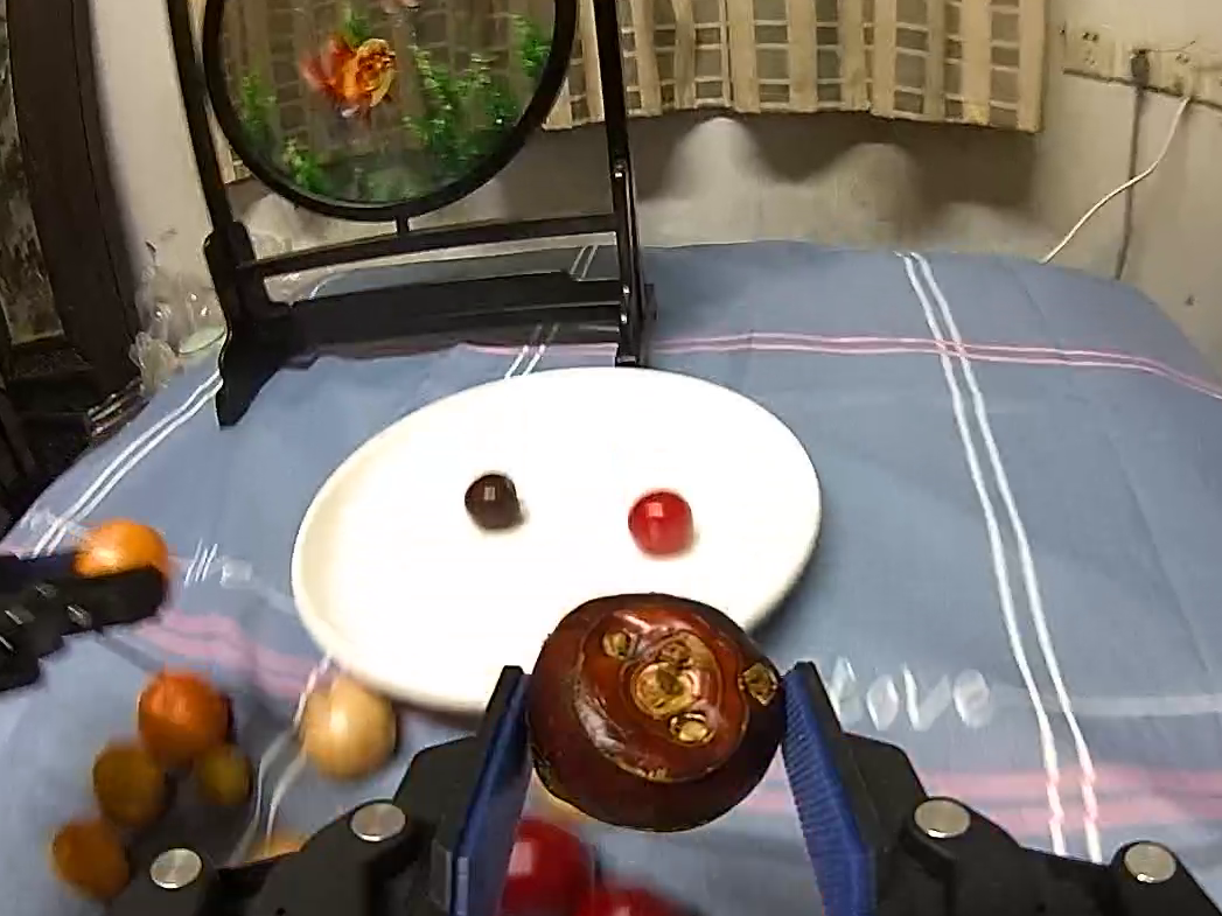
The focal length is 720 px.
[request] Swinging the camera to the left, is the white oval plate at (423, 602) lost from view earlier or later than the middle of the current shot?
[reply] later
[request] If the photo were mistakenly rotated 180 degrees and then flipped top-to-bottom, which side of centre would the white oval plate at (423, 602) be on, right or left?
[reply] right
